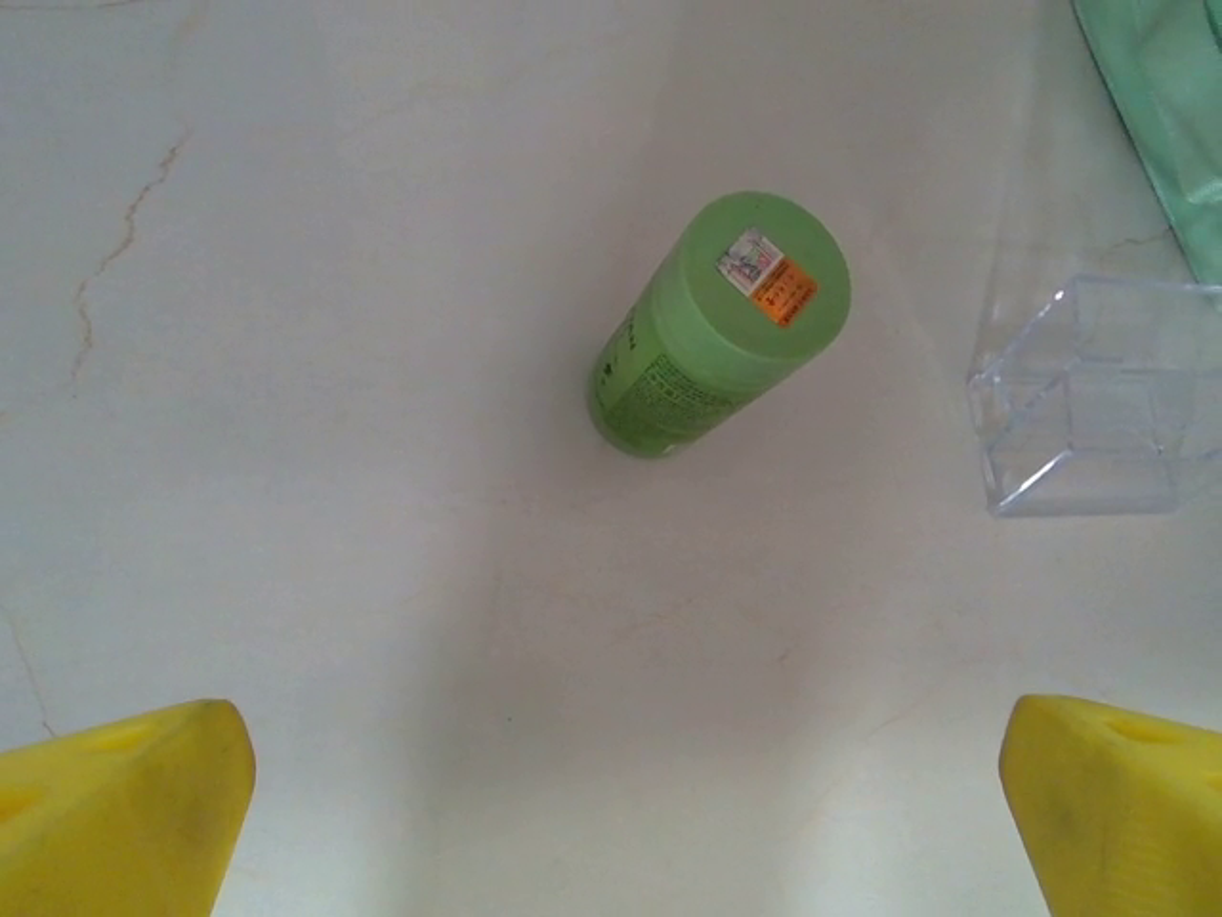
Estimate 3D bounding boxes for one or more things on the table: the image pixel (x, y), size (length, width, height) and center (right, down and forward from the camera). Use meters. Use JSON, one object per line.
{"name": "green bottle", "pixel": [755, 287], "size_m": [0.049, 0.045, 0.106], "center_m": [0.026, -0.034, 0.243]}

